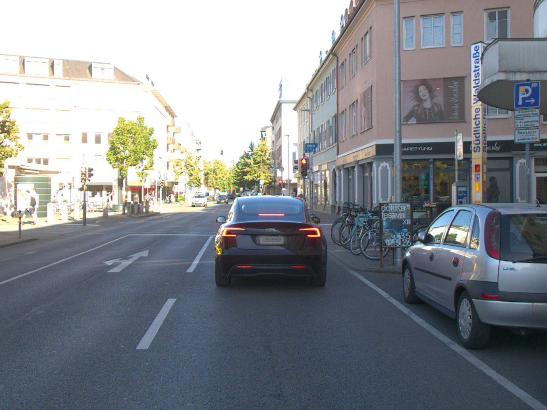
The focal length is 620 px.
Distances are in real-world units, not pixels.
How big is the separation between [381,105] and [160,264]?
20664 millimetres

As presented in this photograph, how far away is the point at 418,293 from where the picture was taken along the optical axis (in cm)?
864

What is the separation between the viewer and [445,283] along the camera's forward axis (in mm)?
7077

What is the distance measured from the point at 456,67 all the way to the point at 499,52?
18074 mm

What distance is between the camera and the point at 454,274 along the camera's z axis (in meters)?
6.82

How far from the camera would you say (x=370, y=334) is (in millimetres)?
6835

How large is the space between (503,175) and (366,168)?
866cm

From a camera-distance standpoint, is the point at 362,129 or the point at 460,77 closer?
the point at 460,77

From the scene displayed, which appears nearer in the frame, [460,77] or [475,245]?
[475,245]

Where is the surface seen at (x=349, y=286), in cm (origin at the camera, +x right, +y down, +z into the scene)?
(125, 127, 1020)

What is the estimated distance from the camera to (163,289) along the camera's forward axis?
32.1 feet

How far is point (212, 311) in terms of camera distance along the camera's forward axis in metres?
8.10

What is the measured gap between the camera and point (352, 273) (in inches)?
461

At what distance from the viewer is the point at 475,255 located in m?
6.37

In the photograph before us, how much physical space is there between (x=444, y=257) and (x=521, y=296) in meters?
1.25

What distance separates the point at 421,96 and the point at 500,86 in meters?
17.3

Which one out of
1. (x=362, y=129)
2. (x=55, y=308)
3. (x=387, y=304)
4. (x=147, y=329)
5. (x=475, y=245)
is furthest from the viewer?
(x=362, y=129)

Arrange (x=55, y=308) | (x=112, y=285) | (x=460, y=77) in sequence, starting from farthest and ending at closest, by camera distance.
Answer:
(x=460, y=77)
(x=112, y=285)
(x=55, y=308)

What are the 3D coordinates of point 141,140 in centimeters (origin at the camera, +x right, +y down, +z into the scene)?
(-1034, -485, 4828)

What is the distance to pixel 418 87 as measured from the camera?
30.8 meters

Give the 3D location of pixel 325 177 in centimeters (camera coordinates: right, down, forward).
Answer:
(424, -211, 5027)

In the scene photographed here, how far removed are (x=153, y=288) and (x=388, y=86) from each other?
23.7 metres

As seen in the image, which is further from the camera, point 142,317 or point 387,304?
point 387,304
